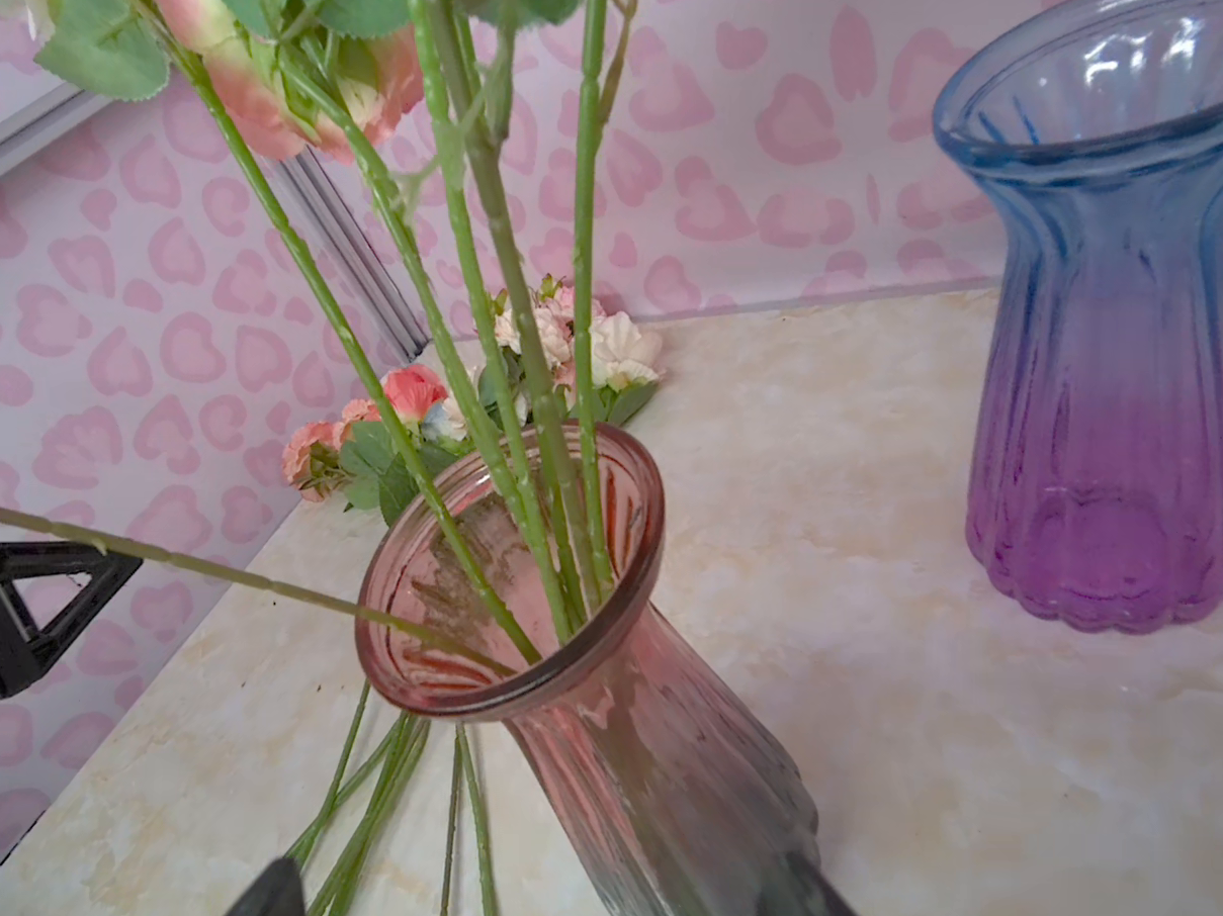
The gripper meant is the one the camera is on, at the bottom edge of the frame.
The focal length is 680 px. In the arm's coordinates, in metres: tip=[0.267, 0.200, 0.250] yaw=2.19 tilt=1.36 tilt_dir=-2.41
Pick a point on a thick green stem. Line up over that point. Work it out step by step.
Thick green stem: pixel (187, 62)
Going straight down, the gripper lands: below the image
Gap right in the image ~ -0.059 m
Gap up in the image ~ 0.198 m
Image right, in the arm's axes = (cos(yaw), sin(yaw)) = (cos(2.19), sin(2.19)) = (-0.580, 0.814)
Image up, in the arm's axes = (-sin(yaw), cos(yaw)) = (-0.814, -0.580)
Move = gap right * image right + gap up * image up = -0.059 * (-0.580, 0.814) + 0.198 * (-0.814, -0.580) = (-0.127, -0.163) m
Goal = tip + move = (0.267, 0.200) + (-0.127, -0.163) = (0.140, 0.037) m
Length of the move = sqrt((-0.127)**2 + (-0.163)**2) = 0.207 m
Already lined up (within 0.02 m)? 0.207 >= 0.02, so no
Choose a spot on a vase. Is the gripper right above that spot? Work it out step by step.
Vase: pixel (1138, 336)
Going straight down, the gripper lands: below the image
Gap right in the image ~ 0.175 m
Gap up in the image ~ 0.158 m
Image right, in the arm's axes = (cos(yaw), sin(yaw)) = (cos(2.19), sin(2.19)) = (-0.580, 0.814)
Image up, in the arm's axes = (-sin(yaw), cos(yaw)) = (-0.814, -0.580)
Move = gap right * image right + gap up * image up = 0.175 * (-0.580, 0.814) + 0.158 * (-0.814, -0.580) = (-0.230, 0.051) m
Goal = tip + move = (0.267, 0.200) + (-0.230, 0.051) = (0.037, 0.251) m
Length of the move = sqrt((-0.230)**2 + 0.051**2) = 0.236 m
Lined up (within 0.02 m)? 0.236 >= 0.02, so no
